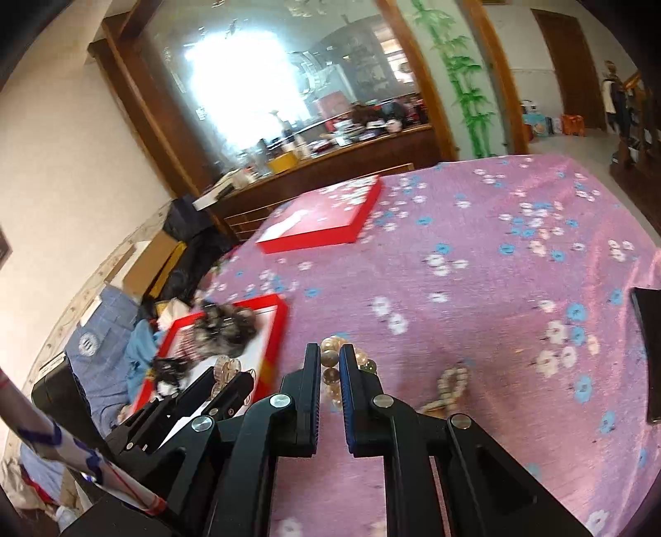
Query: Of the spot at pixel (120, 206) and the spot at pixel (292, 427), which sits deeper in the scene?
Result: the spot at pixel (120, 206)
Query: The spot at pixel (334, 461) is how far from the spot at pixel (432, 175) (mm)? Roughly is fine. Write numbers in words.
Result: five hundred eighty-two millimetres
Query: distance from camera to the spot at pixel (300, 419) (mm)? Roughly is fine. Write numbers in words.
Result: seventy-five millimetres
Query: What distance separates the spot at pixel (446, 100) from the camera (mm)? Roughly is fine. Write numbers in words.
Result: six hundred eleven millimetres
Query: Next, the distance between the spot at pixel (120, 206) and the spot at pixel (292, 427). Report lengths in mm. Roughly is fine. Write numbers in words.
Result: one thousand eight hundred fifty-two millimetres
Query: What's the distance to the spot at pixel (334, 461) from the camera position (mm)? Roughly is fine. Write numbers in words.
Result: one hundred eighty-nine millimetres
